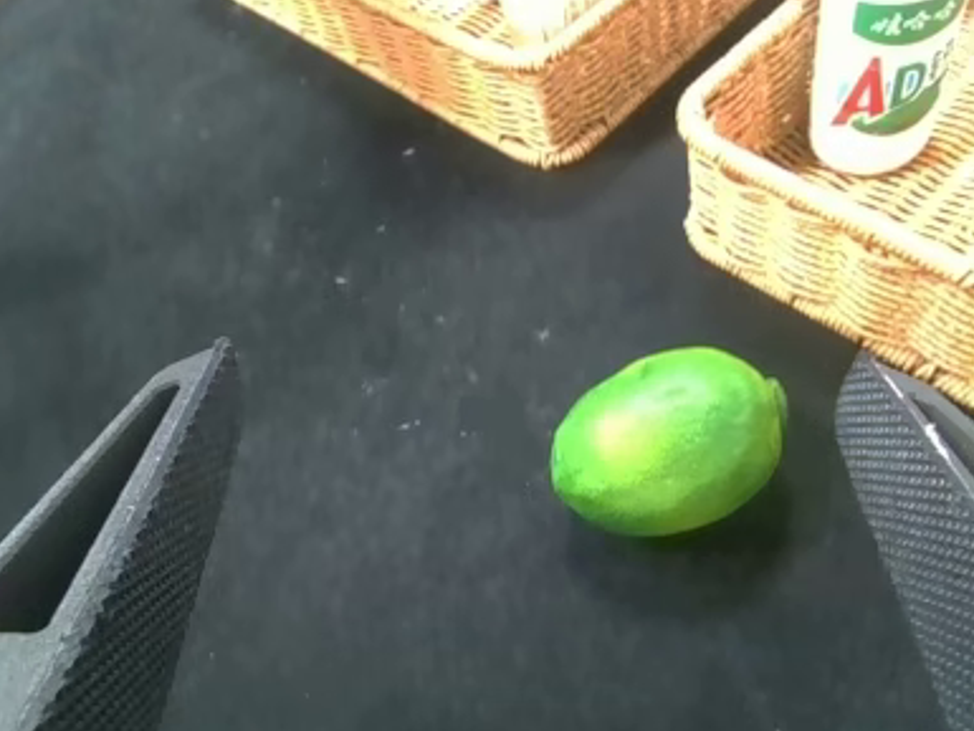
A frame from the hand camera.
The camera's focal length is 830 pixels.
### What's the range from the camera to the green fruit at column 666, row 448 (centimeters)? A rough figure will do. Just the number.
27

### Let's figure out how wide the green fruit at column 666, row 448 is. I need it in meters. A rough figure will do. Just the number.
0.08

